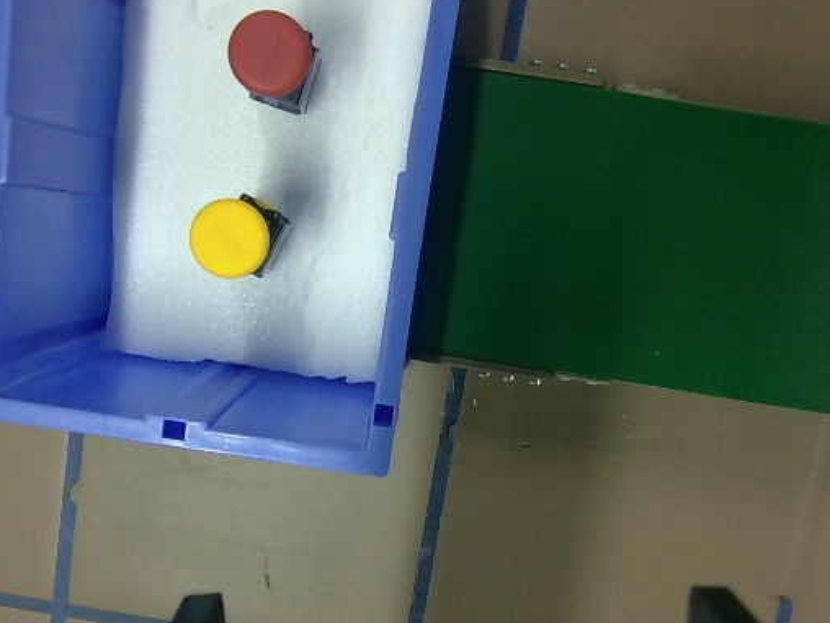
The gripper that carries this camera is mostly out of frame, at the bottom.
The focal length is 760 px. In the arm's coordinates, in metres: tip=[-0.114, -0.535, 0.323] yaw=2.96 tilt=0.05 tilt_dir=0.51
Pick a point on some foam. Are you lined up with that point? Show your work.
Foam: pixel (196, 144)
Going straight down, the gripper lands at: (429, 359)
Gap right in the picture ≈ -0.133 m
Gap up in the picture ≈ 0.129 m
Picture right, in the arm's axes = (cos(yaw), sin(yaw)) = (cos(2.96), sin(2.96)) = (-0.984, 0.181)
Picture up, in the arm's axes = (-sin(yaw), cos(yaw)) = (-0.181, -0.984)
Move = gap right × picture right + gap up × picture up = -0.133 × (-0.984, 0.181) + 0.129 × (-0.181, -0.984) = (0.108, -0.151) m
Target = tip + move = (-0.114, -0.535) + (0.108, -0.151) = (-0.006, -0.686) m
Length of the move = √(0.108² + (-0.151)²) = 0.186 m
Lined up (within 0.02 m)? 0.186 ≥ 0.02, so no
